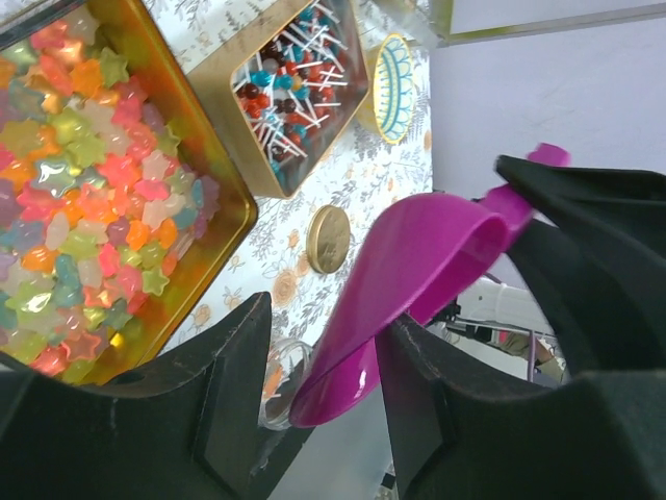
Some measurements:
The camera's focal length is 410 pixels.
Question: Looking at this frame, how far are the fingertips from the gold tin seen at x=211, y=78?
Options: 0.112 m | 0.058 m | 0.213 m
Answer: 0.213 m

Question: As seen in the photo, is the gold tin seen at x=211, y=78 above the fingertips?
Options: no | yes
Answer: yes

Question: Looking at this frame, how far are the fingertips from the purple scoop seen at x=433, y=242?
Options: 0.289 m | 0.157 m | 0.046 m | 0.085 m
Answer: 0.046 m

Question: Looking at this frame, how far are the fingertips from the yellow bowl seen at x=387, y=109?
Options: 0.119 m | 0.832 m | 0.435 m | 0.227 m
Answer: 0.435 m

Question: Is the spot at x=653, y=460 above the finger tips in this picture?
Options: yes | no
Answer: no

